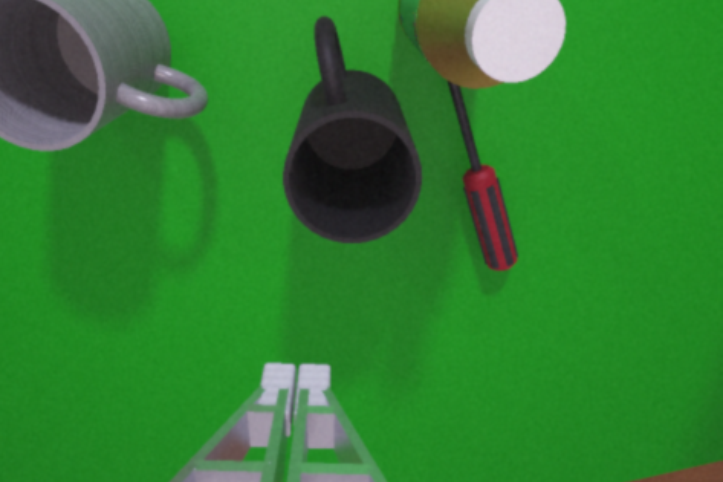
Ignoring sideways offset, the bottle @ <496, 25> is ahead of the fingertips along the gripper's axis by 0.091 m.
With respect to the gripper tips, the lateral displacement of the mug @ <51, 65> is 0.165 m left.
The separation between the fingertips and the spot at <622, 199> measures 0.330 m.
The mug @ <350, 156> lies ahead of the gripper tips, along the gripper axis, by 0.248 m.
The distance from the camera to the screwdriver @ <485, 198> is 0.354 m.
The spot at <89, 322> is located 0.360 m from the end effector's fingertips.
